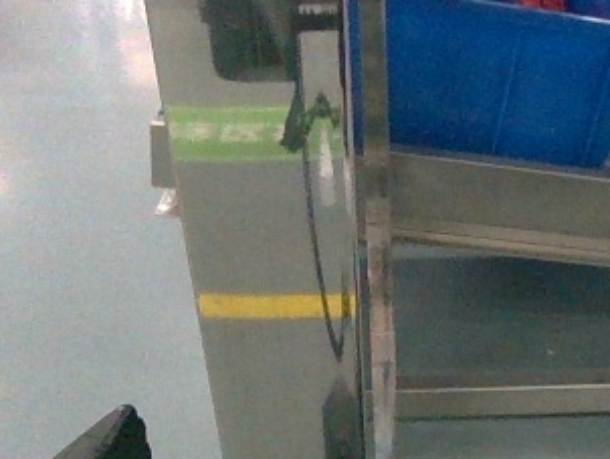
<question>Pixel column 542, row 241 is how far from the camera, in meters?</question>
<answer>0.858</answer>
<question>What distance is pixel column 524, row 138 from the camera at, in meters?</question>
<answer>0.852</answer>
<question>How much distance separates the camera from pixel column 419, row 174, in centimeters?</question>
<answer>83.0</answer>
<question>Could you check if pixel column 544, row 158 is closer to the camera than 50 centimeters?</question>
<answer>no</answer>
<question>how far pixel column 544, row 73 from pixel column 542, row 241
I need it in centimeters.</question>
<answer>18.0</answer>
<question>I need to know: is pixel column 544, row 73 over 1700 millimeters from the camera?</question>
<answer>no</answer>
